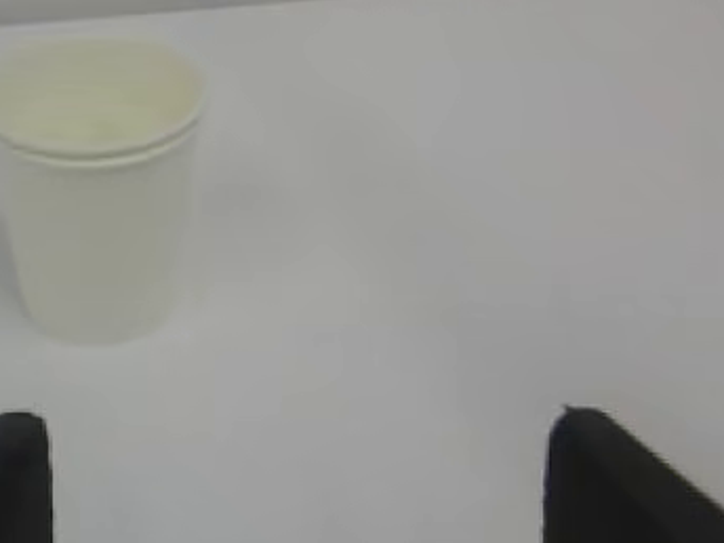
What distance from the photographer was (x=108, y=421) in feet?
1.032

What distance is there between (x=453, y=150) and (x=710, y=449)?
0.179m

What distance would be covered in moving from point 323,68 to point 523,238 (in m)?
0.154

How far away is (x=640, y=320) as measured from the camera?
1.260 ft

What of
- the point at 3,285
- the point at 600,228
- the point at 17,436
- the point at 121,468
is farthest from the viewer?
the point at 600,228

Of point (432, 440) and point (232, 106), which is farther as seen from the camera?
point (232, 106)

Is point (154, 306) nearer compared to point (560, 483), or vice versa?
point (560, 483)

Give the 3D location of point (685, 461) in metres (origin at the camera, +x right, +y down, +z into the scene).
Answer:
(0.098, 0.058, 0.332)

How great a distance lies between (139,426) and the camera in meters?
0.315

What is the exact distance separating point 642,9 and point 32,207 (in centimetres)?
42.5

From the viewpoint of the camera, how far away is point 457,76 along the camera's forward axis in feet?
1.702

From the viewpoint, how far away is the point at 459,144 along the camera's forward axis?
46.8 cm

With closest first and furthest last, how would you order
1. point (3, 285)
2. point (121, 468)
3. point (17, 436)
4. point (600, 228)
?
point (17, 436) → point (121, 468) → point (3, 285) → point (600, 228)

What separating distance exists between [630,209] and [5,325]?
25.5cm

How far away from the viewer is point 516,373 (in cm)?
35.3

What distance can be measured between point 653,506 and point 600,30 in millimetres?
521

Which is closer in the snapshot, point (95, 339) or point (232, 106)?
point (95, 339)

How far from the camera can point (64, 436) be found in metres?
0.308

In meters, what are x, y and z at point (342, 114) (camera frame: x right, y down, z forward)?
(-0.009, -0.073, 0.476)

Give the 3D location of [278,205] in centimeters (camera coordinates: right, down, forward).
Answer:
(-3.3, -2.7, 41.4)

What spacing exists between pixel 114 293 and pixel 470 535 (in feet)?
0.427

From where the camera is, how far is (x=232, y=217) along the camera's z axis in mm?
405

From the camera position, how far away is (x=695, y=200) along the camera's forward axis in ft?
1.483
